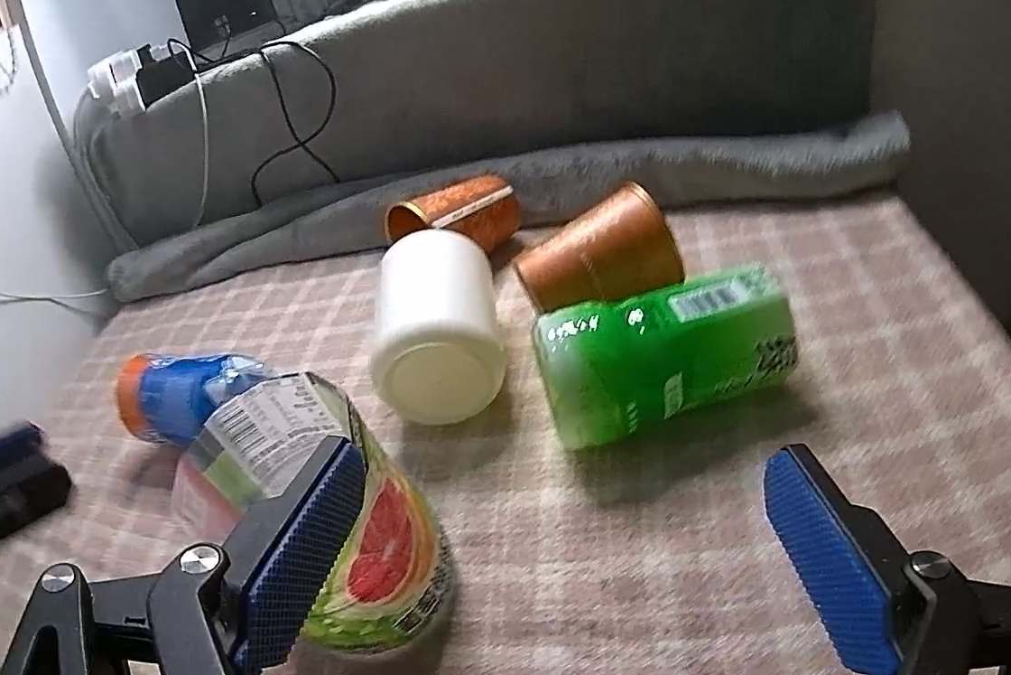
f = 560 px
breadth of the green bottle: 6cm
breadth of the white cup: 6cm
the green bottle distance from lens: 23cm
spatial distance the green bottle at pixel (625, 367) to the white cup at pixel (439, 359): 9cm
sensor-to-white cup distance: 26cm
